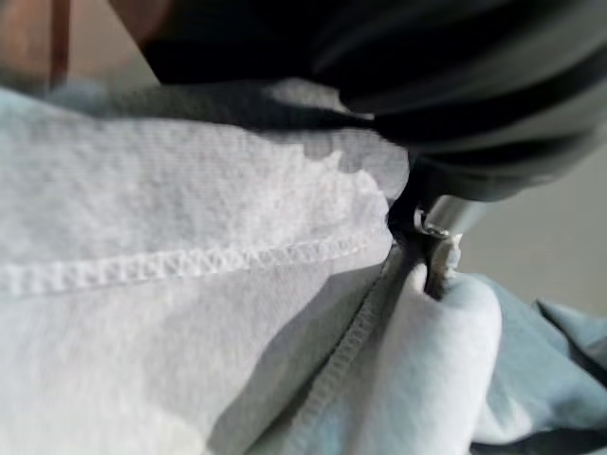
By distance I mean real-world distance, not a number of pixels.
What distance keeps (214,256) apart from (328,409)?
2.30 inches

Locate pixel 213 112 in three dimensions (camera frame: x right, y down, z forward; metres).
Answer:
(-0.024, -0.033, 0.075)

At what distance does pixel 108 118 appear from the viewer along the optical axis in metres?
0.063

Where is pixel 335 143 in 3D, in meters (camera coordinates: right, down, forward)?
(0.007, -0.027, 0.080)

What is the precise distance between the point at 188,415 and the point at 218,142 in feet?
0.227

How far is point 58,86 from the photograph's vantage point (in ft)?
0.220

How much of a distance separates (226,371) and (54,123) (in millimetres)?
68

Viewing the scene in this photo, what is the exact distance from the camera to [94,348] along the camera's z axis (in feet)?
0.214

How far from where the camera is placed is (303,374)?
9.4 cm

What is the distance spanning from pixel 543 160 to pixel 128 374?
0.342ft

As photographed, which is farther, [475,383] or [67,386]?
[475,383]

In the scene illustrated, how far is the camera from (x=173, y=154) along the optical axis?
2.61 inches

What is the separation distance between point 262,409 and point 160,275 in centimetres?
4.9

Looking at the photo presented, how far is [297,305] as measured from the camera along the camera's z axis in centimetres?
9.0

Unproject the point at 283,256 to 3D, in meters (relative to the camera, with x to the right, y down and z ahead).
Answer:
(-0.008, 0.003, 0.085)

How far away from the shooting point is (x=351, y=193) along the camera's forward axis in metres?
0.085

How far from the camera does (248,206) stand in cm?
7.5

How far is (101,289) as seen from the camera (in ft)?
0.213

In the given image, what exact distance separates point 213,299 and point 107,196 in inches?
1.32
